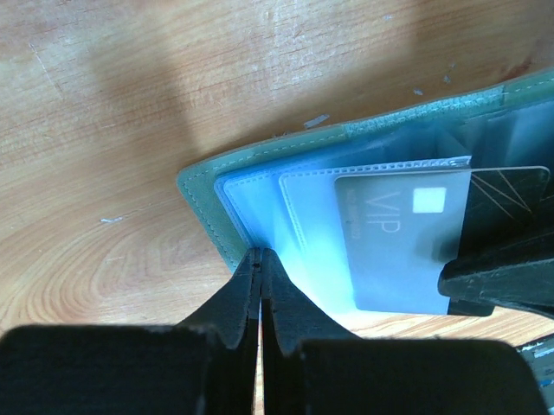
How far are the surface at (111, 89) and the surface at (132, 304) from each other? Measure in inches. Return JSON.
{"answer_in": 3.5}

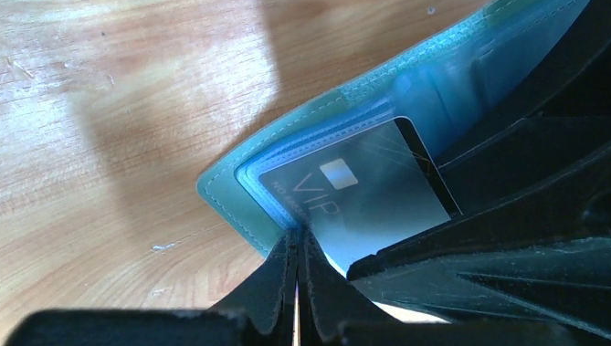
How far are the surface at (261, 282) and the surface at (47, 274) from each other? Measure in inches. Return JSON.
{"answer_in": 3.1}

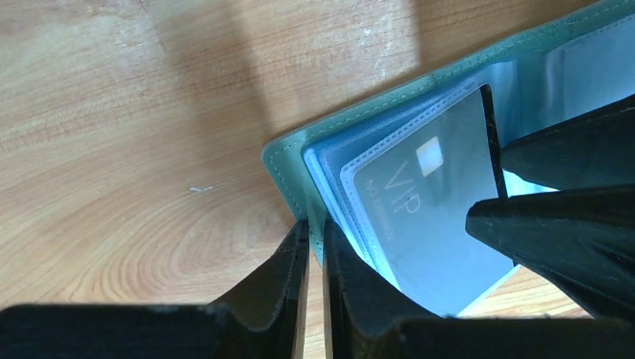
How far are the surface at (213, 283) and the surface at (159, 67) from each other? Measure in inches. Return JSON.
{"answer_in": 3.3}

